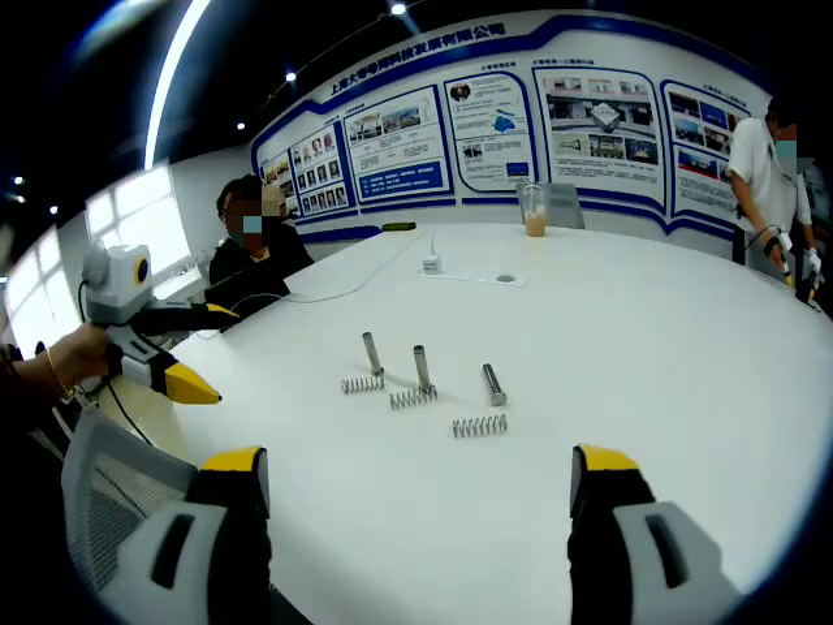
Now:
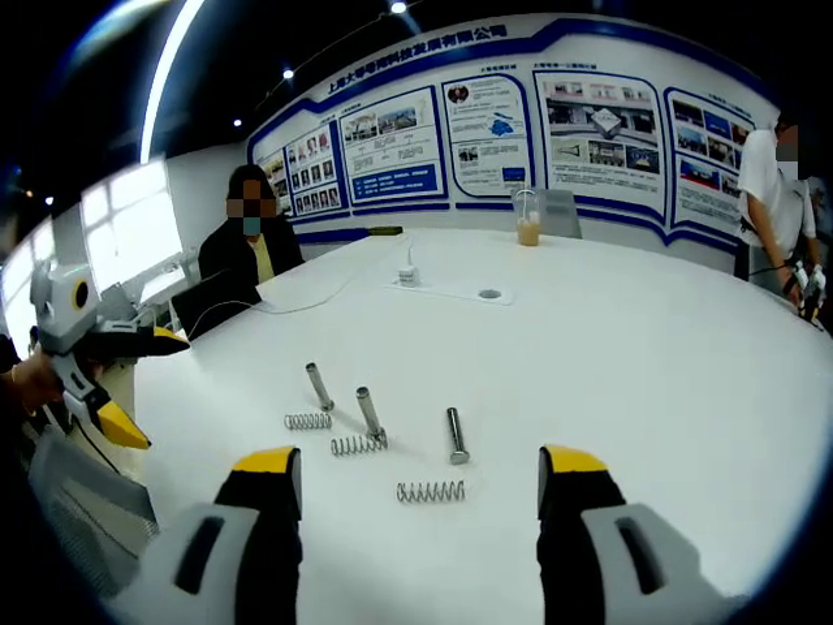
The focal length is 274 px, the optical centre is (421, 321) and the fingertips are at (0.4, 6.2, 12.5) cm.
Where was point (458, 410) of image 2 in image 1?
[492, 365]
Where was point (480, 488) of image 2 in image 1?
[518, 424]
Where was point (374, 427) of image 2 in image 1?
[425, 382]
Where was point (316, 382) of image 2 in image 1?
[371, 349]
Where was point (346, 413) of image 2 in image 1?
[395, 375]
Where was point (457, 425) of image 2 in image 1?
[493, 376]
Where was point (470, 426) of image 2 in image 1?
[503, 378]
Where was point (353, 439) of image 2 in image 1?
[407, 393]
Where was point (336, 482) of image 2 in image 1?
[396, 428]
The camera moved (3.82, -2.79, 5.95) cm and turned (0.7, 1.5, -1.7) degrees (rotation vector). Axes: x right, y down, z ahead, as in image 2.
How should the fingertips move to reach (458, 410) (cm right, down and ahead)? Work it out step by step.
Same point in image 1: (492, 365)
Lens distortion: small
Corrected for the turn = (492, 365) rotated by (-0.7, -1.5, 1.7) degrees = (483, 370)
Parallax in y = 370 - 410 = -40 px
Pixels from centre = 370 - 321 = 49 px
Depth = (focal length * move down - pixels from centre * move ahead) / parallax = (274 * (-2.79) - 49 * 5.95) / (-40) = (-764.46 - 291.55) / (-40) = -1056.01 / (-40) = 26.4 cm
Right of the camera ~ 3.7 cm
Down from the camera ~ 8.9 cm
Offset = (right, down, depth) - fingertips = (3.7, 8.9, 26.4) - (0.4, 6.2, 12.5) = (3.3, 2.7, 13.9) cm
Would closing now pinch that exact spot? no
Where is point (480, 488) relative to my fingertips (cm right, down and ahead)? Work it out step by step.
Same point in image 1: (518, 424)
Lens distortion: too large to triangulate
Estimated depth ~ 18.3 cm
Right of the camera ~ 4.7 cm
Down from the camera ~ 13.1 cm
Offset = (right, down, depth) - fingertips = (4.7, 13.1, 18.3) - (0.4, 6.2, 12.5) = (4.3, 6.9, 5.8) cm
Would closing now pinch that exact spot? no
